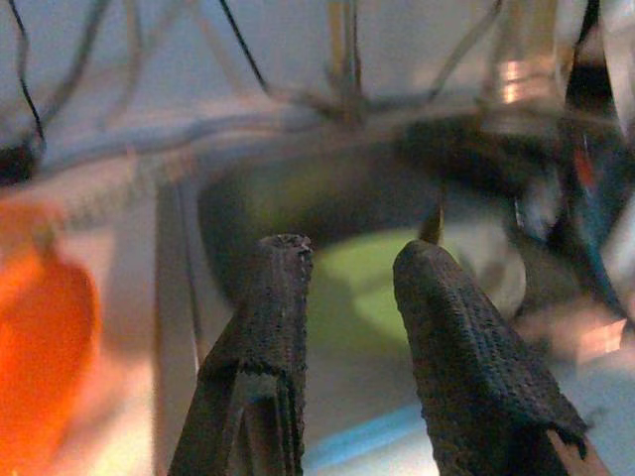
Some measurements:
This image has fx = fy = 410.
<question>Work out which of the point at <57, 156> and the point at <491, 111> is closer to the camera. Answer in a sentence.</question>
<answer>Depth-wise, of the point at <57, 156> and the point at <491, 111>, the nearer is the point at <57, 156>.</answer>
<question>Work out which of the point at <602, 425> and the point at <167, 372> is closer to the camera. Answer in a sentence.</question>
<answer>Depth-wise, of the point at <602, 425> and the point at <167, 372>, the nearer is the point at <602, 425>.</answer>
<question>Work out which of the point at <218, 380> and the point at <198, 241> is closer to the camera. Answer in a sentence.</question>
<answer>Depth-wise, of the point at <218, 380> and the point at <198, 241>, the nearer is the point at <218, 380>.</answer>
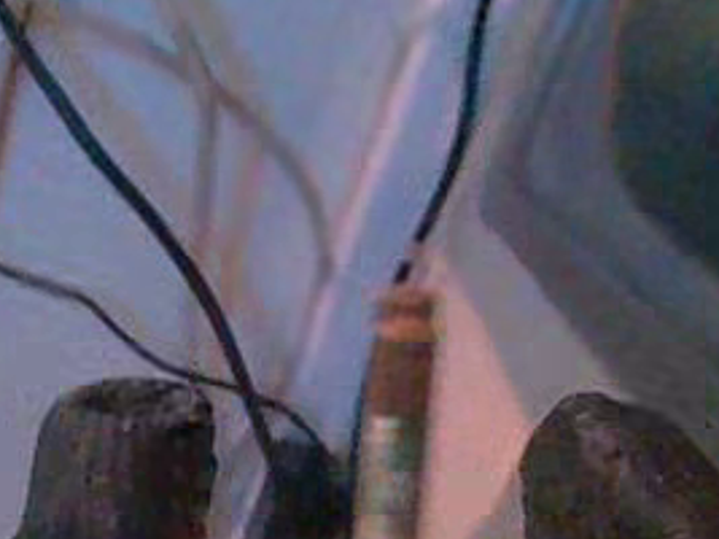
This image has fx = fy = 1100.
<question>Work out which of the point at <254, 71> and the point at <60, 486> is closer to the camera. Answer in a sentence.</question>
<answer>Depth-wise, of the point at <254, 71> and the point at <60, 486>, the nearer is the point at <60, 486>.</answer>
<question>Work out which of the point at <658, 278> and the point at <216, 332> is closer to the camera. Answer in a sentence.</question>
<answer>Depth-wise, of the point at <658, 278> and the point at <216, 332>, the nearer is the point at <658, 278>.</answer>
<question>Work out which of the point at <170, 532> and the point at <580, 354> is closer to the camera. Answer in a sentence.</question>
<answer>Depth-wise, of the point at <170, 532> and the point at <580, 354>, the nearer is the point at <170, 532>.</answer>
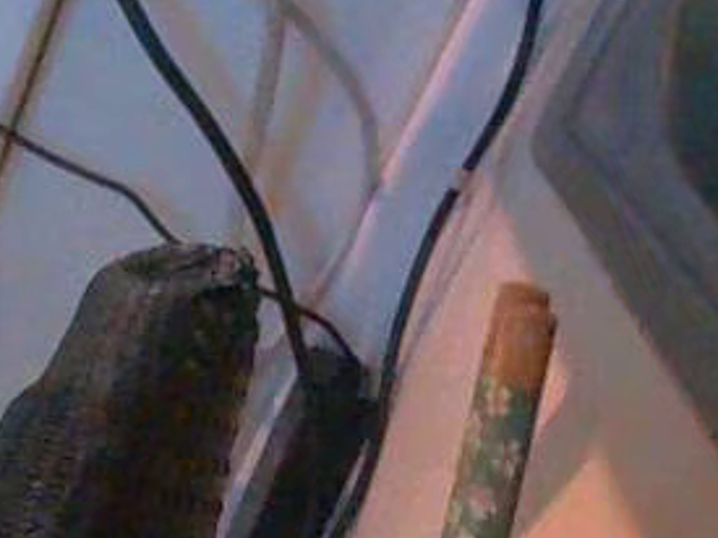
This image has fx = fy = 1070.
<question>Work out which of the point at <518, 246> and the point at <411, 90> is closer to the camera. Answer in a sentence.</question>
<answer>Depth-wise, of the point at <518, 246> and the point at <411, 90>, the nearer is the point at <518, 246>.</answer>
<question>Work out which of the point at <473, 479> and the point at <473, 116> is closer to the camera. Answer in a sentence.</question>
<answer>Depth-wise, of the point at <473, 479> and the point at <473, 116>, the nearer is the point at <473, 479>.</answer>
